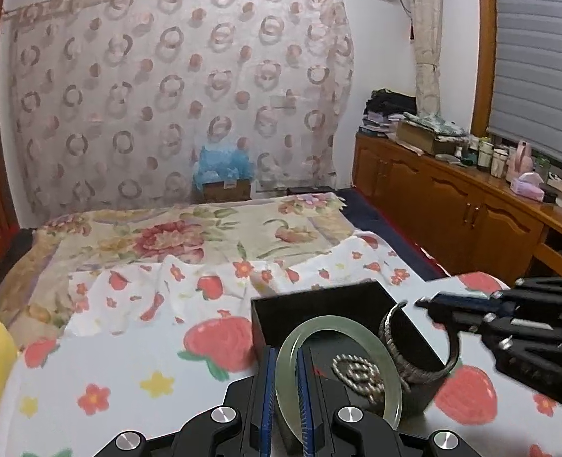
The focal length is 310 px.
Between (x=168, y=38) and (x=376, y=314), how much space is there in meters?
1.973

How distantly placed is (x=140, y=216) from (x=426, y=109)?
6.145 feet

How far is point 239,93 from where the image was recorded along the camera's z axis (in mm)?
1874

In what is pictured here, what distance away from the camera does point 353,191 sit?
59.36 inches

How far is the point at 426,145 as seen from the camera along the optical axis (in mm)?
1578

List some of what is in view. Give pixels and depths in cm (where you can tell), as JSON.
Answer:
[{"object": "black open box", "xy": [316, 303], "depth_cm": 28.1}, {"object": "silver bead chain", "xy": [354, 370]}, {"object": "wooden cabinet", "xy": [461, 207], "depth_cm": 136.7}, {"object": "silver bangle", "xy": [385, 334]}, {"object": "pale green jade bangle", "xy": [336, 328]}]

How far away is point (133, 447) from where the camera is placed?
56mm

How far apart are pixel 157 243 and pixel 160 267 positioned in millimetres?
266

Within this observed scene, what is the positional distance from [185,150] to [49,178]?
0.973m

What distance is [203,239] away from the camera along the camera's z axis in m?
1.085

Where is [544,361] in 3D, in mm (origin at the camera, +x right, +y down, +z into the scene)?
(132, 59, 100)

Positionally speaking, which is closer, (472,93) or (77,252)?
(77,252)

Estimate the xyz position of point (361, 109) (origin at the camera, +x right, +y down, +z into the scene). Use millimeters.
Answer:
(588, -913, 2148)

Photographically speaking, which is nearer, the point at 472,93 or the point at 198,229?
the point at 198,229

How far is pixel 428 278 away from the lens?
888mm

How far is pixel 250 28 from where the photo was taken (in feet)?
5.537

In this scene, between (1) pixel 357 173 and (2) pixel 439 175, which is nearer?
(2) pixel 439 175

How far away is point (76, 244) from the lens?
0.964 metres
